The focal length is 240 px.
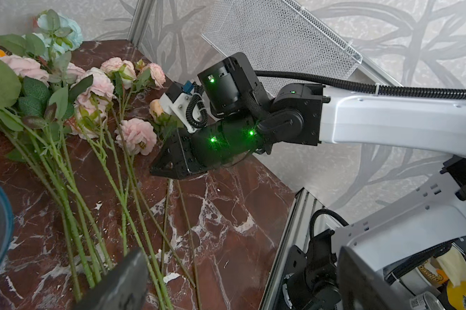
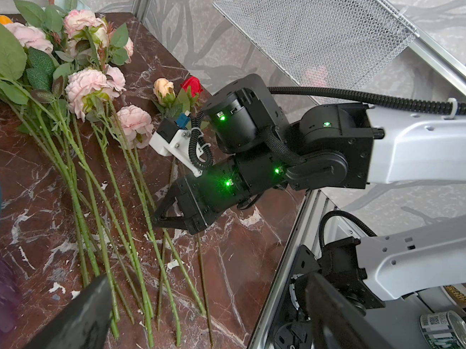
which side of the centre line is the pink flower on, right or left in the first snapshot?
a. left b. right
a.
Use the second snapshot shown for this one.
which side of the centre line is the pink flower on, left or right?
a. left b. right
a.
